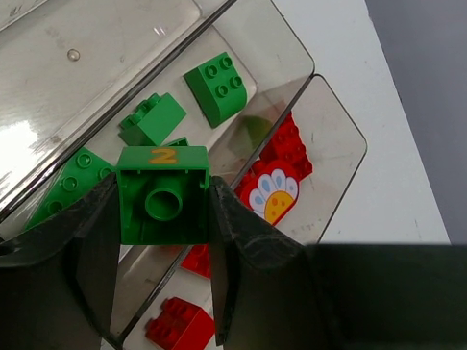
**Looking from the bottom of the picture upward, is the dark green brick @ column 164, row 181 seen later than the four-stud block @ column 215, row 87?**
No.

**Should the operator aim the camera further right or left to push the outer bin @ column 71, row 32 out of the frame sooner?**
Right.

